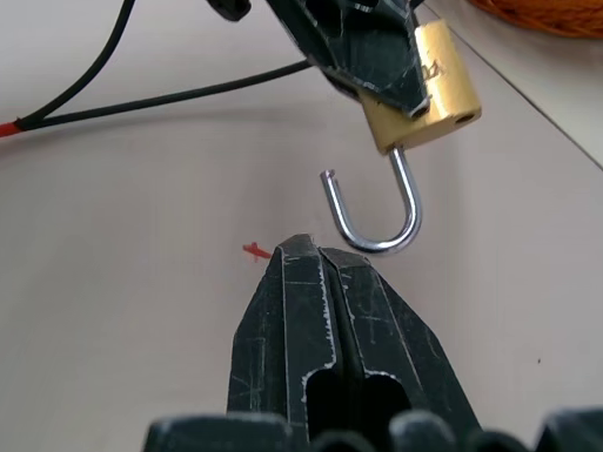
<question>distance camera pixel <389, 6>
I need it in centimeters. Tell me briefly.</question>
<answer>The camera sees pixel <389, 6> at a depth of 9.6 cm.</answer>
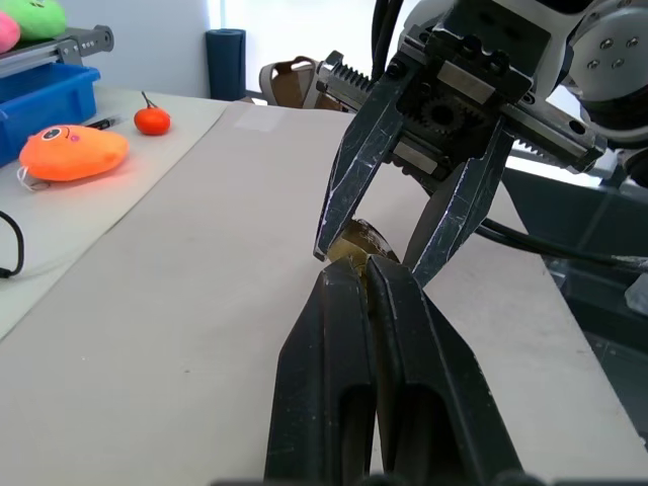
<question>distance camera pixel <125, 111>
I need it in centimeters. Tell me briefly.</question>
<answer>The camera sees pixel <125, 111> at a depth of 59.4 cm.</answer>
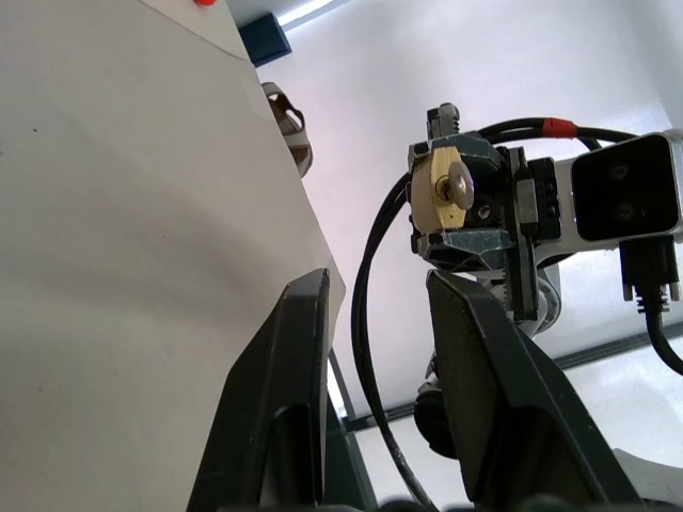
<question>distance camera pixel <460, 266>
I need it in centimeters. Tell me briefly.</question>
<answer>The camera sees pixel <460, 266> at a depth of 16.4 cm.</answer>
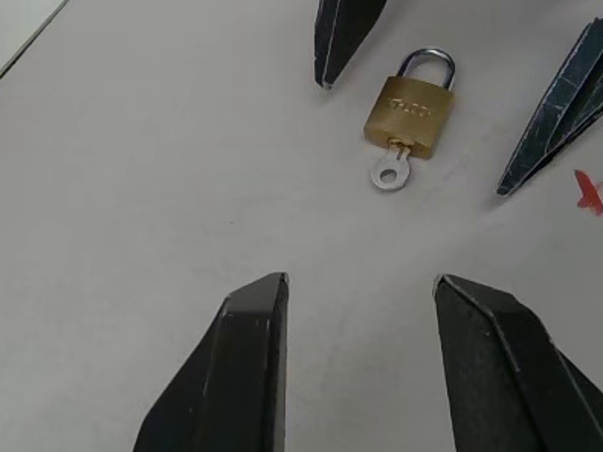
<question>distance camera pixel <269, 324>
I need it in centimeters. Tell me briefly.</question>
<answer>The camera sees pixel <269, 324> at a depth of 7.8 cm.</answer>
